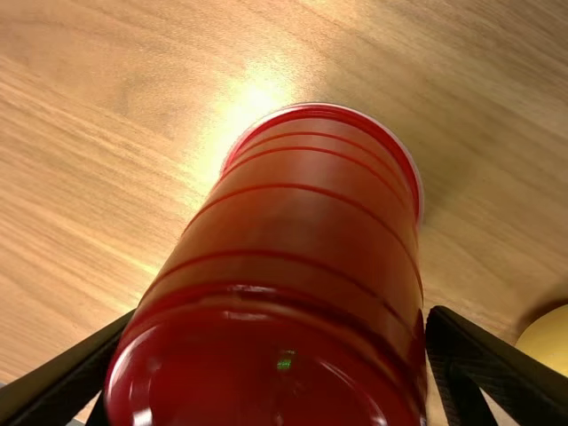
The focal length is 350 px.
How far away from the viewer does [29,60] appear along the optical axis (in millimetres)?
161

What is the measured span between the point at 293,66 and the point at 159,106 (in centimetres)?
6.5

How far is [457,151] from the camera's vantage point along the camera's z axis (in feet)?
0.470

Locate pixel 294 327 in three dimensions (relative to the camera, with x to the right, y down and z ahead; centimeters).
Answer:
(0.1, 2.0, 5.9)

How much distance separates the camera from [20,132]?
0.178m

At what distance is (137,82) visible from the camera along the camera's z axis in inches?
6.15

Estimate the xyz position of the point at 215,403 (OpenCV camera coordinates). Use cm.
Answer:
(-1.4, 3.7, 6.6)

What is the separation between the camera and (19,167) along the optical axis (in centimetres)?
18.8

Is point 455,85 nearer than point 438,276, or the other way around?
point 455,85

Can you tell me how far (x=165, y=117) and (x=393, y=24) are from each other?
10.5cm

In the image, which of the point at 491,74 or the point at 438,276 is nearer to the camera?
the point at 491,74

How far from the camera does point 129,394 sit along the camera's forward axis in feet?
0.221

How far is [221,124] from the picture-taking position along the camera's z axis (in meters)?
0.157

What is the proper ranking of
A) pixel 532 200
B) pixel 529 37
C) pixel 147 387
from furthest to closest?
pixel 532 200
pixel 529 37
pixel 147 387

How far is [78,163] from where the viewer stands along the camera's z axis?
180 mm

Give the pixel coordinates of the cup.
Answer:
(302, 266)
